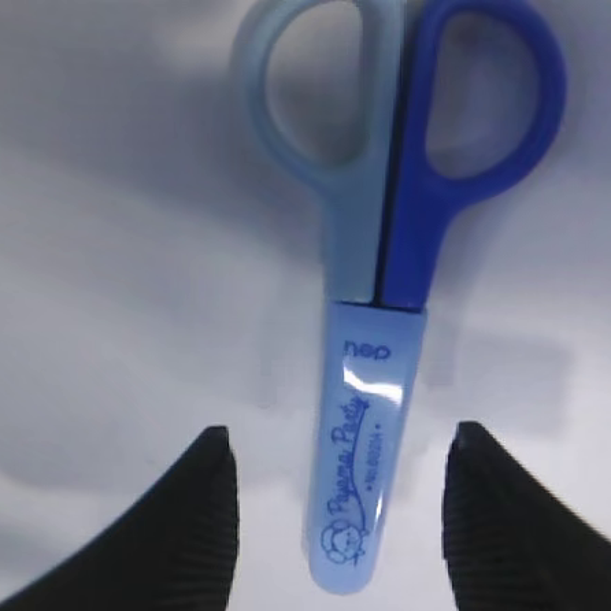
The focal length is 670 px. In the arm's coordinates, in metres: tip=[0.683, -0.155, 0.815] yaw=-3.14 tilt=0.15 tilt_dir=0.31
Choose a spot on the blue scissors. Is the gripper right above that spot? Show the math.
Blue scissors: at (382, 273)
Where the gripper would land: (344, 404)
Error right in the image: about 0.007 m
Error up in the image: about 0.026 m
Image right, in the arm's axes = (cos(yaw), sin(yaw)) = (cos(-3.14), sin(-3.14)) = (-1.000, -0.002)
Image up, in the arm's axes = (-sin(yaw), cos(yaw)) = (0.002, -1.000)
Move = error right * image right + error up * image up = 0.007 * (-1.000, -0.002) + 0.026 * (0.002, -1.000) = (-0.007, -0.026) m
Target = tip + move = (0.683, -0.155) + (-0.007, -0.026) = (0.676, -0.181) m
Distance to move = sqrt((-0.007)^2 + (-0.026)^2) = 0.027 m
Lined up (within 0.02 m)? 0.027 >= 0.02, so no
